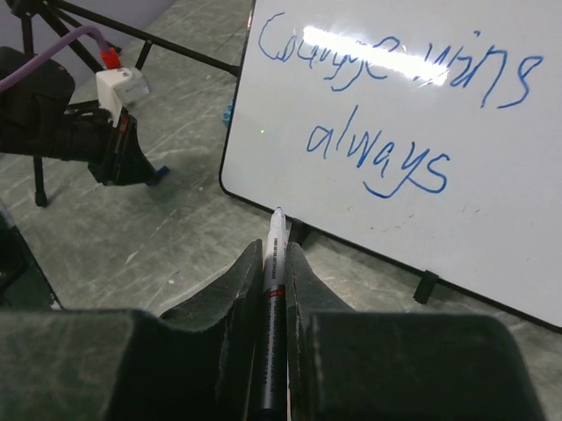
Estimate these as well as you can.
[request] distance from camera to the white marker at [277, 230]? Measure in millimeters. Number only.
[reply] 170
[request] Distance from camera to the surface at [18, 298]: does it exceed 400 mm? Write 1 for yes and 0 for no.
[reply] 1
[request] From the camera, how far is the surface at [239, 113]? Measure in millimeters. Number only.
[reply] 448
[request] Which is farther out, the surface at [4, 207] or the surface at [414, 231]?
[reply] surface at [4, 207]
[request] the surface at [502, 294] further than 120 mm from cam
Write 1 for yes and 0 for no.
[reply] 1
